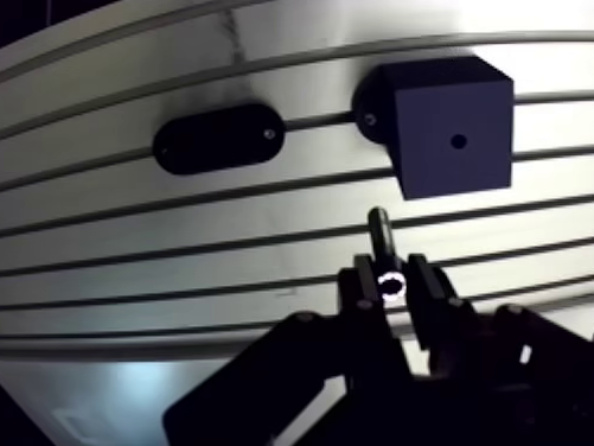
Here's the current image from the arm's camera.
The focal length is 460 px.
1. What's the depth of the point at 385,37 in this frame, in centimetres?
29.7 cm.
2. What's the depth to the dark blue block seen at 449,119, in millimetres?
256 mm.
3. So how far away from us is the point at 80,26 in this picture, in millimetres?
297 mm.
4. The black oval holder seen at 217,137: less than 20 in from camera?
Yes.
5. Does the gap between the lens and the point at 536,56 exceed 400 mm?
No.
